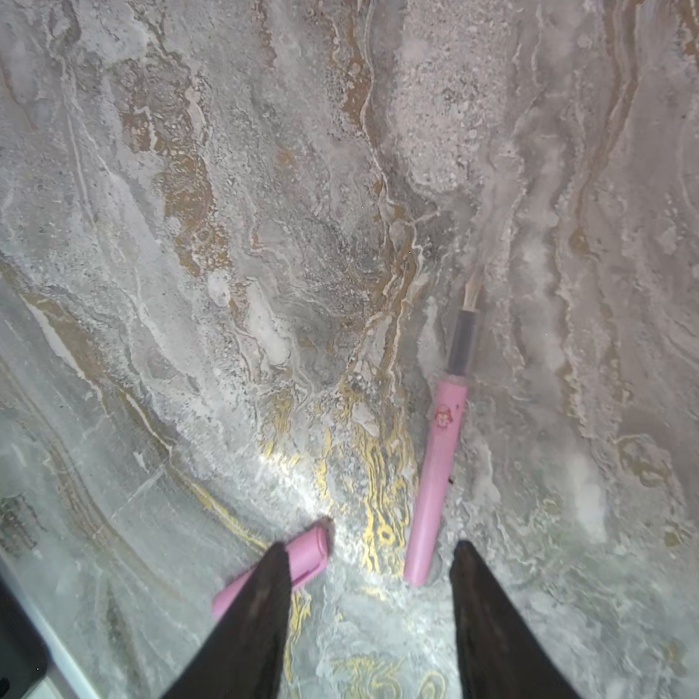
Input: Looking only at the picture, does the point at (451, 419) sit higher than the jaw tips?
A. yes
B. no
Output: A. yes
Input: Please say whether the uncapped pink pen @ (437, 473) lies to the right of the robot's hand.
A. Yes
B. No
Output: A. Yes
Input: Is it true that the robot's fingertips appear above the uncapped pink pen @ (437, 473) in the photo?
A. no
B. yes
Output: A. no
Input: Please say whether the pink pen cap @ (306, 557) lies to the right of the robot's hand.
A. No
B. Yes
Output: A. No
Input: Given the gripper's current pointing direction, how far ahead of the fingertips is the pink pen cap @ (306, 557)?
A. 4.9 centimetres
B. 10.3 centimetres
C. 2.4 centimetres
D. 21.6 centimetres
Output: A. 4.9 centimetres
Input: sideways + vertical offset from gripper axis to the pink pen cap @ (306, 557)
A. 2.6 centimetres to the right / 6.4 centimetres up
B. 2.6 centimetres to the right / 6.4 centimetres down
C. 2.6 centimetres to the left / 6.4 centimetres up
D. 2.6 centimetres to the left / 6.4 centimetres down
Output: D. 2.6 centimetres to the left / 6.4 centimetres down
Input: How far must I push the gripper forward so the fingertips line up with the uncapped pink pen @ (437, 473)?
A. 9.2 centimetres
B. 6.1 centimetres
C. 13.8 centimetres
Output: B. 6.1 centimetres
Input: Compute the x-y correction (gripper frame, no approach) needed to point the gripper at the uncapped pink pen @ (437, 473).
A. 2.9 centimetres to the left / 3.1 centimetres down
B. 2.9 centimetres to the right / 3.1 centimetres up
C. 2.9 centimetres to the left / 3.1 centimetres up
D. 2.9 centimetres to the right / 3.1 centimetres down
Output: D. 2.9 centimetres to the right / 3.1 centimetres down
